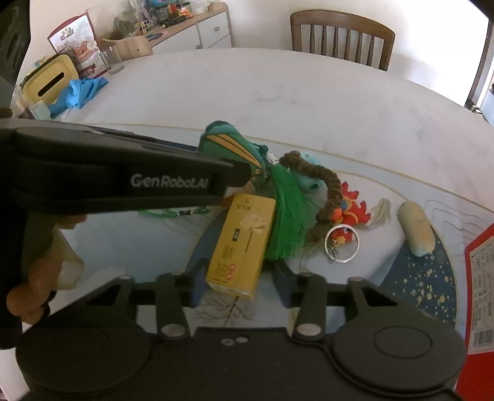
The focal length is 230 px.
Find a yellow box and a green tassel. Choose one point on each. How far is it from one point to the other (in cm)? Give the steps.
Yellow box: pixel (241, 244), depth ≈ 15.4 cm
Green tassel: pixel (284, 222), depth ≈ 16.8 cm
Difference across the image ≈ 3.5 cm
Depth difference = 16.8 - 15.4 = 1.4 cm
Total distance = √(difference across the image² + depth difference²) = √(3.5² + 1.4²) = 3.8 cm
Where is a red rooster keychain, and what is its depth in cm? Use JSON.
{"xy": [350, 211], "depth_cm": 17.7}
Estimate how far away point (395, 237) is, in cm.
17.2
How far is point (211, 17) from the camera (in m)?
0.72
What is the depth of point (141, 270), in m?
0.18
